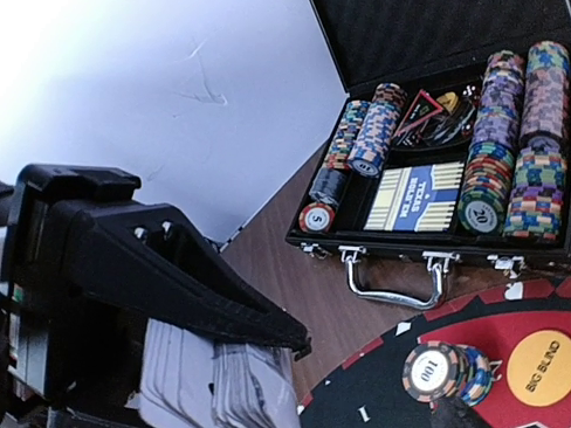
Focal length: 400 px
The camera sees the point at (321,221) at a depth of 42.5 cm.
Comparing the deck at (229,397) and the point at (122,354), the more distant object is the point at (122,354).
Of the two, the point at (129,87) and the point at (80,13), the one nearest the camera is the point at (80,13).
From the viewpoint of this photo, the point at (206,4) is 47.7 cm away.
